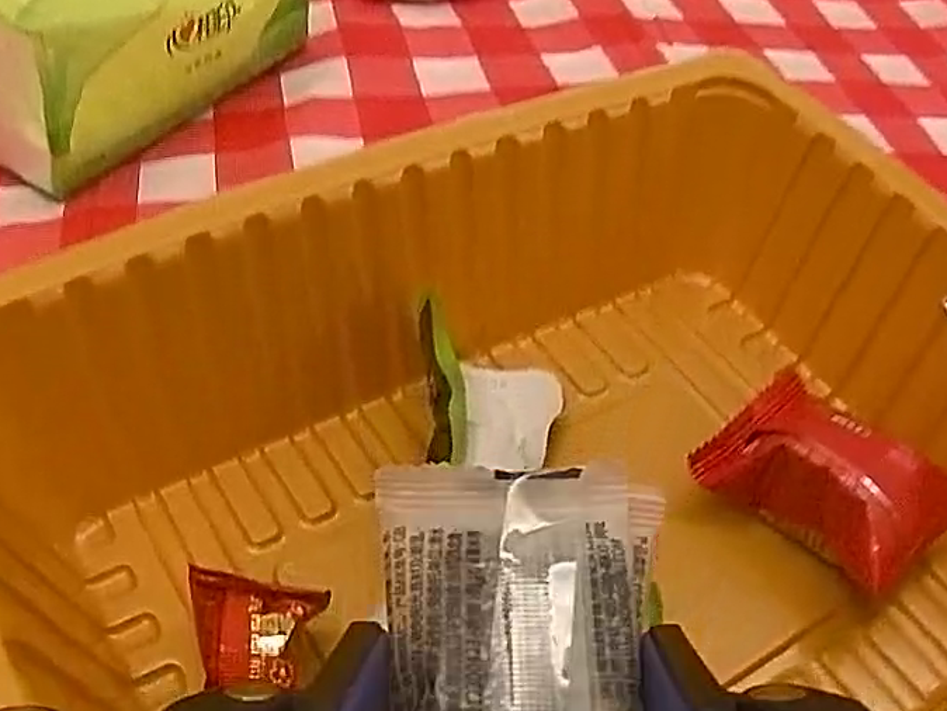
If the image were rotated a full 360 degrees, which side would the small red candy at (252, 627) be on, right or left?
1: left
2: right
1
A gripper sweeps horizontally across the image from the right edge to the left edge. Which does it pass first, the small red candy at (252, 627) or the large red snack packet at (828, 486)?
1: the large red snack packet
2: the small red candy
1
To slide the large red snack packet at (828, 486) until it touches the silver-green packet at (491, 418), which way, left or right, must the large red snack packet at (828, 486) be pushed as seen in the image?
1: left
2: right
1
